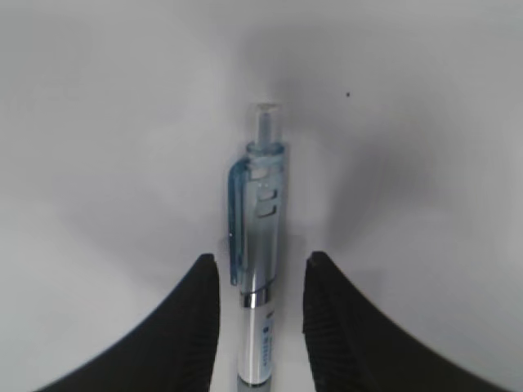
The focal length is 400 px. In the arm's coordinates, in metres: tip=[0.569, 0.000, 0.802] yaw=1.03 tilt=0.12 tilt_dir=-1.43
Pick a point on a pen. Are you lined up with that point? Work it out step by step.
Pen: pixel (260, 269)
Spot straight below the gripper: (259, 262)
Error right in the image ≈ 0.000 m
Error up in the image ≈ -0.002 m
Image right, in the arm's axes = (cos(yaw), sin(yaw)) = (cos(1.03), sin(1.03)) = (0.515, 0.857)
Image up, in the arm's axes = (-sin(yaw), cos(yaw)) = (-0.857, 0.515)
Move = error right · image right + error up · image up = 0.000 · (0.515, 0.857) + (-0.002) · (-0.857, 0.515) = (0.002, -0.001) m
New position = tip + move = (0.569, 0.000) + (0.002, -0.001) = (0.571, -0.001) m
Length of the move = √(0.002² + (-0.001)²) = 0.002 m
Lined up (within 0.02 m)? 0.002 < 0.02, so yes
